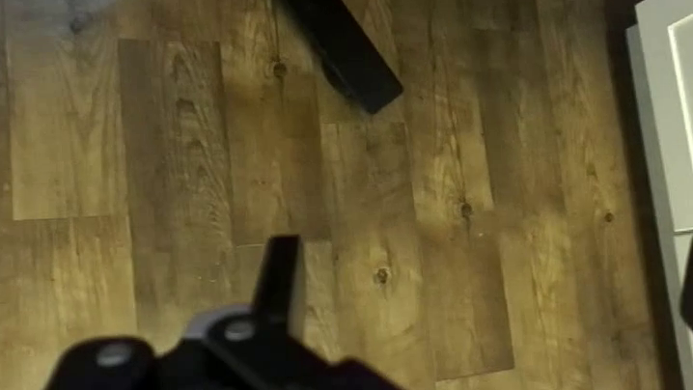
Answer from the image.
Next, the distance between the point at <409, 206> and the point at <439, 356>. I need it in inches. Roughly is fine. roughly 10 in
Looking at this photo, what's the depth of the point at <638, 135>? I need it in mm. Around 1392 mm.
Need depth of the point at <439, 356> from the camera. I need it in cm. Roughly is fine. That's 118 cm.
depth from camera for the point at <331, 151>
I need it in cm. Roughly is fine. 117 cm or so.
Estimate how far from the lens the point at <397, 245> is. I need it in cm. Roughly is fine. Maybe 119 cm.
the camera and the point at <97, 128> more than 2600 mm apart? No
